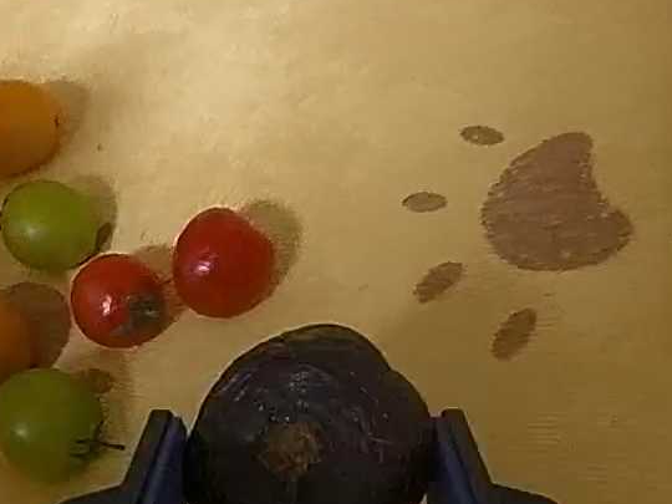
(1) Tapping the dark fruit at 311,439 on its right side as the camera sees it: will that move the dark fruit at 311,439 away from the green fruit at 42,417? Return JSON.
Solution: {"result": "no"}
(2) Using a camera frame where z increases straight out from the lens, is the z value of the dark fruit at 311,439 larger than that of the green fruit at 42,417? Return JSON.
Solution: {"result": "no"}
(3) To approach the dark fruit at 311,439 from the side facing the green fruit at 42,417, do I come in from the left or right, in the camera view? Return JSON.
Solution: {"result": "left"}
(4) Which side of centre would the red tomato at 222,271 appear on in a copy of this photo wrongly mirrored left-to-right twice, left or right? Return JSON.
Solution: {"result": "left"}
